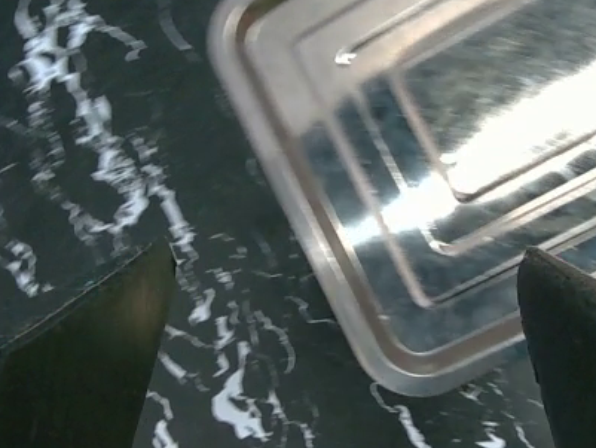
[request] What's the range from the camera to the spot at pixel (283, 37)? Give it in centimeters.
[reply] 34.4 cm
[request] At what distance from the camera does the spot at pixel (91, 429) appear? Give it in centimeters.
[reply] 11.1 cm
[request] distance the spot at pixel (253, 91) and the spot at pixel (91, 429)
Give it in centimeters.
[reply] 25.9 cm
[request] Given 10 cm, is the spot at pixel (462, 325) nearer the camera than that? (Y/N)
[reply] N
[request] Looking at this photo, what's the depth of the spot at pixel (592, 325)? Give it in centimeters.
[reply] 10.0 cm
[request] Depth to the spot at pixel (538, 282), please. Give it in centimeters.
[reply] 12.7 cm
